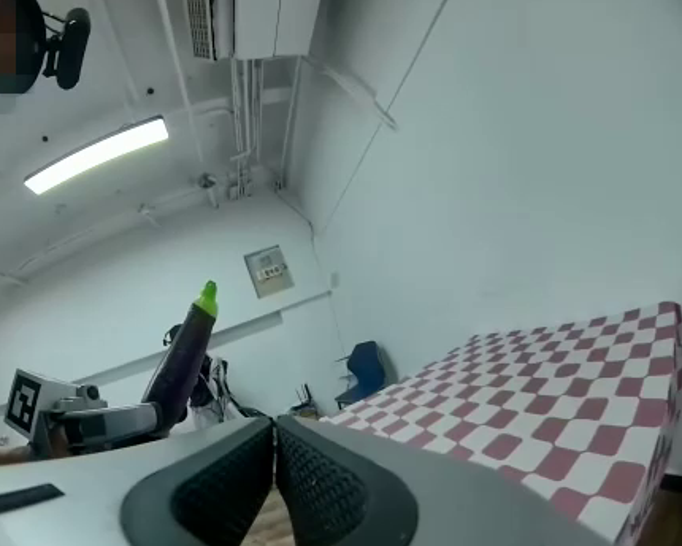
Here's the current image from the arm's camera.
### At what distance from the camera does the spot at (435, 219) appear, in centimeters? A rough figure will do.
About 141 cm from the camera.

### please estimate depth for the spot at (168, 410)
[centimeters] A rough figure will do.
It's 16 cm away.

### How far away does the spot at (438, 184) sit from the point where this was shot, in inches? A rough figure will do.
About 51 in from the camera.

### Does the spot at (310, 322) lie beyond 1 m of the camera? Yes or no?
yes

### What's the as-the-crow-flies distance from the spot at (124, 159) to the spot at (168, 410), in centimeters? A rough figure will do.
About 276 cm, straight-line.

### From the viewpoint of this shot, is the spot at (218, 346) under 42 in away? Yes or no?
no

